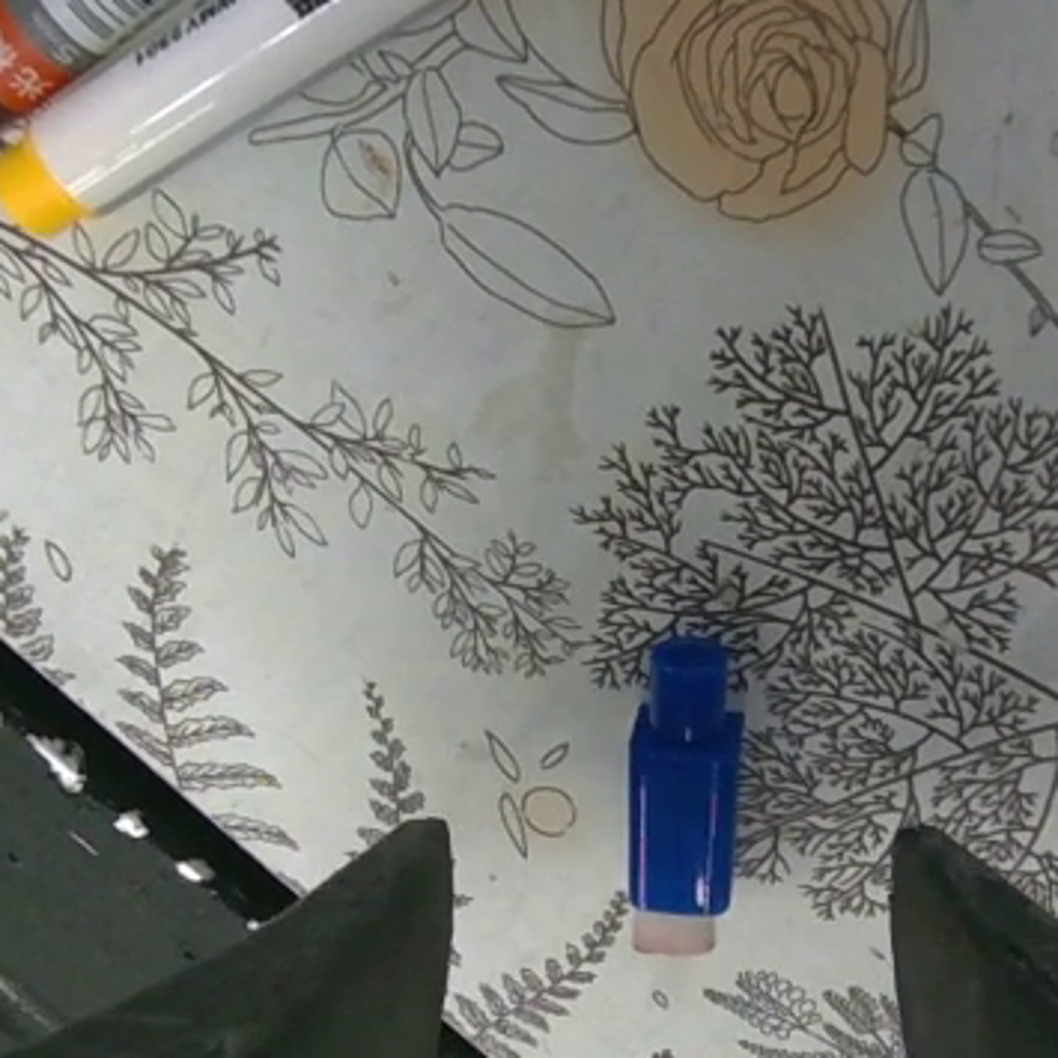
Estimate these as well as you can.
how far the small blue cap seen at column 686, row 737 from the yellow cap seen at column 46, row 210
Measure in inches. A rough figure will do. 3 in
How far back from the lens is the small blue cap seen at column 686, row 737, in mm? 152 mm
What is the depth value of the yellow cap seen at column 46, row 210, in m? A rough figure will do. 0.13 m
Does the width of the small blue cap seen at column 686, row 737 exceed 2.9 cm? nope
